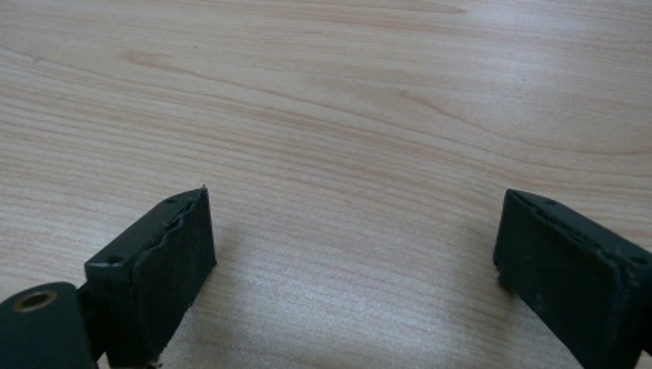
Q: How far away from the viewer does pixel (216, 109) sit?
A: 12.7 centimeters
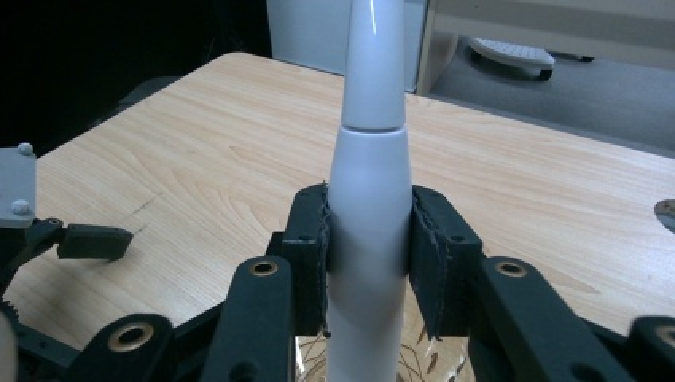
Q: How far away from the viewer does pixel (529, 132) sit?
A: 35.5 centimeters
